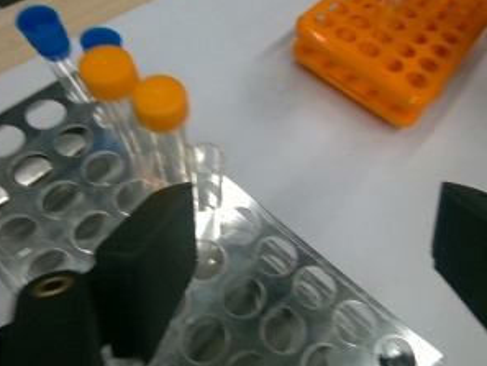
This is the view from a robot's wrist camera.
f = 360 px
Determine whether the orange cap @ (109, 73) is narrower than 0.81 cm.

No.

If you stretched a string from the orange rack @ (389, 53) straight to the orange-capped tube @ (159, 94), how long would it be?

20.9 cm.

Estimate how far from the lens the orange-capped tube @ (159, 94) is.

13.5 cm.

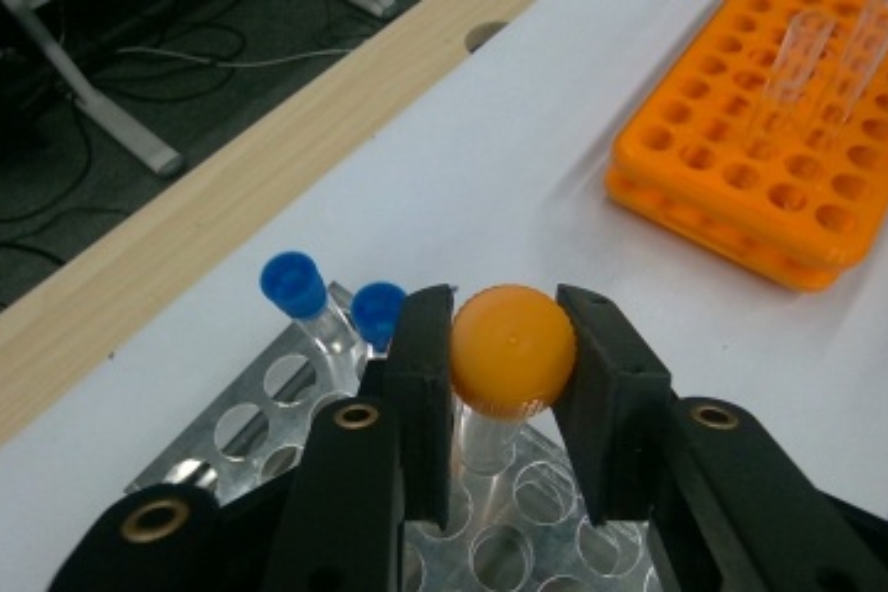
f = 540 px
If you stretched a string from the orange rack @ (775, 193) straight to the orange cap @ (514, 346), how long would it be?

23.6 cm.

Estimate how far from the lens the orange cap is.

8.0 cm.

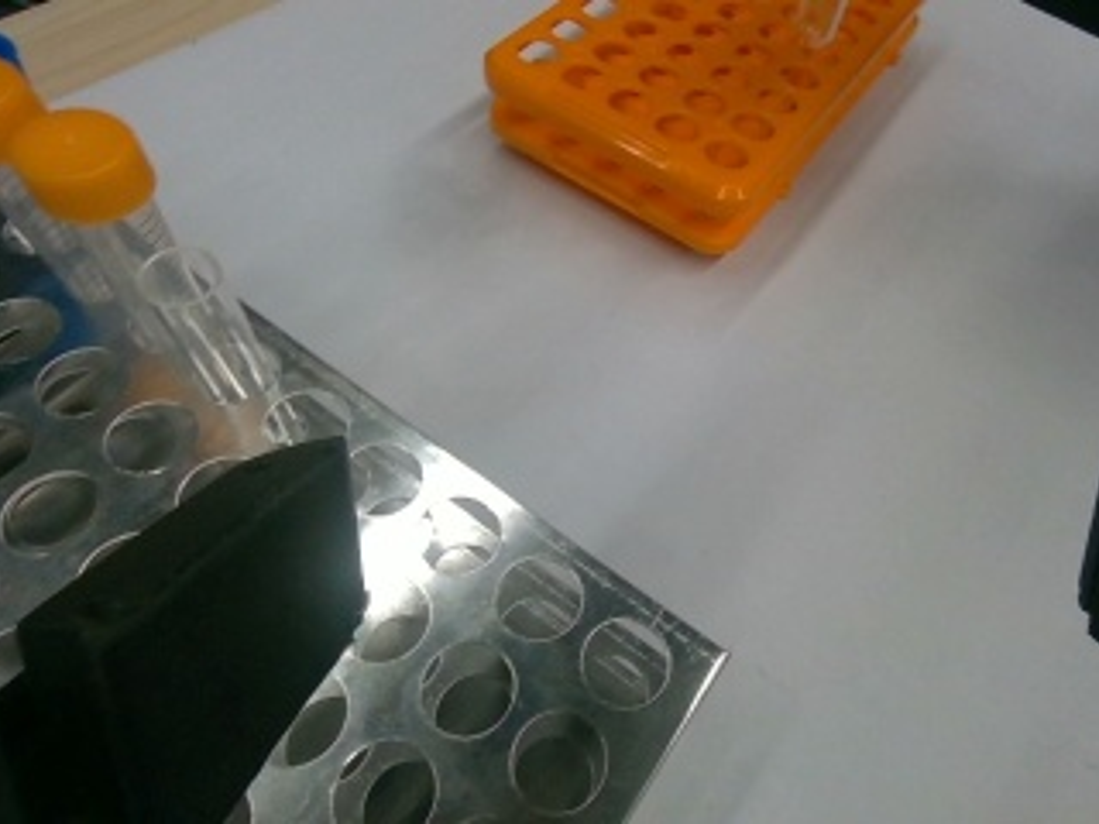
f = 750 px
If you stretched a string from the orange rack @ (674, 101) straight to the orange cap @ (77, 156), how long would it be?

21.4 cm.

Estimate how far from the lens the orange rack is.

30.0 cm.

